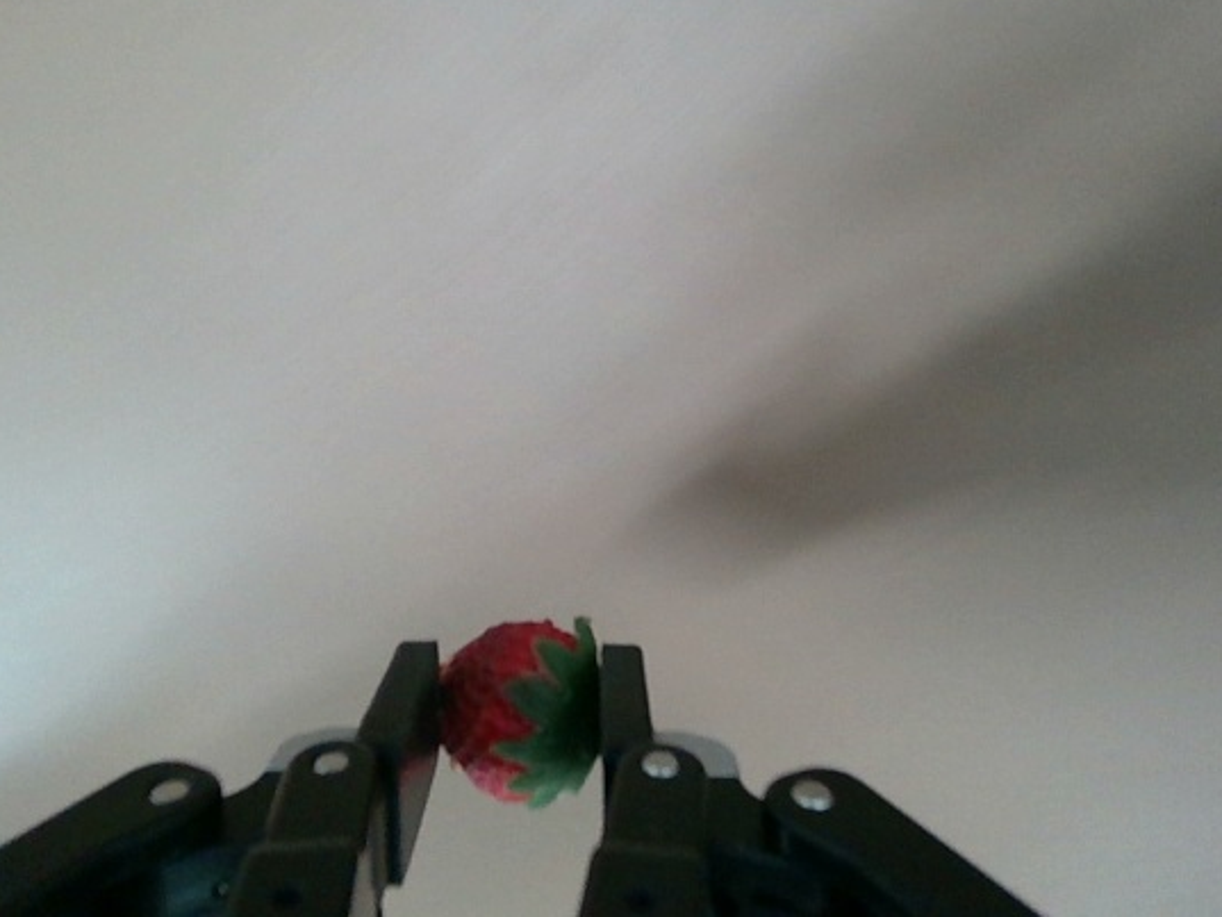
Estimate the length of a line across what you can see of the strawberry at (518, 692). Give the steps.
Real span: about 2.8 cm
Opposite edges: (518, 624), (518, 802)
Apparent span = 802 - 624 = 178 px
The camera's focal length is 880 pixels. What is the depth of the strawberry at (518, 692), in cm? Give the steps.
Depth = focal length * real span / apparent span = 880 * 2.8 / 178 = 13.8 cm
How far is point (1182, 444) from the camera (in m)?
0.197
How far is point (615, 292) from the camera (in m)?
0.221
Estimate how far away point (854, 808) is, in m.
0.106
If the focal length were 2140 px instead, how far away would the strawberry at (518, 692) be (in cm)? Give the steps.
Depth = focal length * real span / apparent span = 2140 * 2.8 / 178 = 33.7 cm
